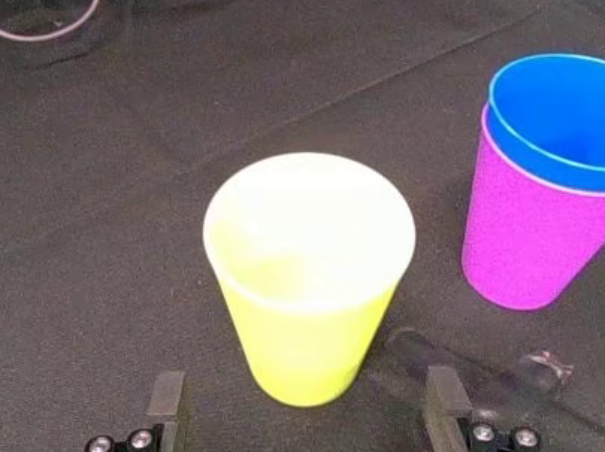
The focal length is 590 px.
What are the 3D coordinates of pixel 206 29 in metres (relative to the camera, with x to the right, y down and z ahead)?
(-0.067, -0.138, 0.405)

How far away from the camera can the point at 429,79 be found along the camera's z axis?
368mm

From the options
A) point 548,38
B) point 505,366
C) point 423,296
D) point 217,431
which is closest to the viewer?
point 217,431

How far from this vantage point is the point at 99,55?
0.380m

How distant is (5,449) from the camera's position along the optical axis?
21.2 centimetres

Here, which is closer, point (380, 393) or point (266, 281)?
point (266, 281)

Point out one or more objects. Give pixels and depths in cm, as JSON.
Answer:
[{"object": "yellow-green cup", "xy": [309, 278], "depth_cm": 21.5}]

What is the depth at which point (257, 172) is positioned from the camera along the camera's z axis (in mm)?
192

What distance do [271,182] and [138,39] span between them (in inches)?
9.93

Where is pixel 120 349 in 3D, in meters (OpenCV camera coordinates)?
(-0.075, 0.051, 0.240)

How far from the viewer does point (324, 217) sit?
20.2 cm

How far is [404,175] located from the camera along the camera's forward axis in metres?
0.312

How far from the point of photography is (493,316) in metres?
0.256

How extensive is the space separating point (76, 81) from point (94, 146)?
0.068 meters

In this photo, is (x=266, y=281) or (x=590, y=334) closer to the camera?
(x=266, y=281)

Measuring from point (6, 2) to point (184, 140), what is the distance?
22.2cm

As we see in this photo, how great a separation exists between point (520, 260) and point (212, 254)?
124 mm

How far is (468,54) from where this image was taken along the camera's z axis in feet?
1.271
